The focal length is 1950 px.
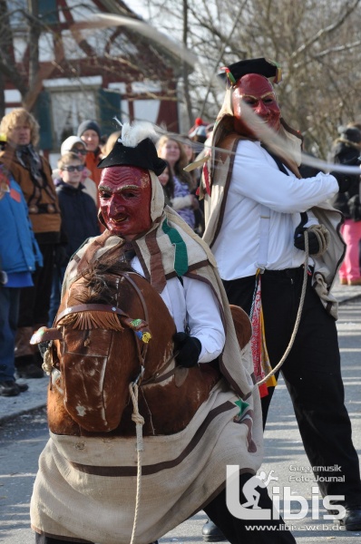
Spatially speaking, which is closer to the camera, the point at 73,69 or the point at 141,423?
the point at 141,423

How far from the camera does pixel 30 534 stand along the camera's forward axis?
9.23 meters

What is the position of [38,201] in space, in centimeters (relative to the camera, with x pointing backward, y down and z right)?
(-1636, -59, -119)

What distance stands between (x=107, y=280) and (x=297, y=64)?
25.5 m

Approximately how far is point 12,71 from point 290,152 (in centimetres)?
1951

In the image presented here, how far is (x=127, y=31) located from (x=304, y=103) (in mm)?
12609

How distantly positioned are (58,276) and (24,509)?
888 centimetres

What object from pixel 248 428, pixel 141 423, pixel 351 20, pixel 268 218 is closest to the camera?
pixel 141 423

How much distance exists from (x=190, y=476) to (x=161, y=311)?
0.57 meters

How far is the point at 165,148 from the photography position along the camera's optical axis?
19016mm

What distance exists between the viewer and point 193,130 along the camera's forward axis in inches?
914

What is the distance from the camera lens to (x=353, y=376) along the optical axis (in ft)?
52.9

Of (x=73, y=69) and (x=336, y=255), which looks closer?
(x=336, y=255)

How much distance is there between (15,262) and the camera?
50.3ft

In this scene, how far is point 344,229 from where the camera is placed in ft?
89.8

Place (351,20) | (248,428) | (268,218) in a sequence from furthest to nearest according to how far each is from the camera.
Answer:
(351,20) → (268,218) → (248,428)

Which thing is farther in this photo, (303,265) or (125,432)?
(303,265)

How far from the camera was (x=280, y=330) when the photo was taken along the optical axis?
9.05m

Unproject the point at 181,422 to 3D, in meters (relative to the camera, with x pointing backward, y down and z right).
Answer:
(-6.34, 0.49, 0.00)

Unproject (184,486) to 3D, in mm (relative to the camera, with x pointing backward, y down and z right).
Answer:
(-6363, 700, 13)

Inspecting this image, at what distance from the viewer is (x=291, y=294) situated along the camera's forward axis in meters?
9.05

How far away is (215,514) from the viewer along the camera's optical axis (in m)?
6.52

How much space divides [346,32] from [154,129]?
29.6 metres
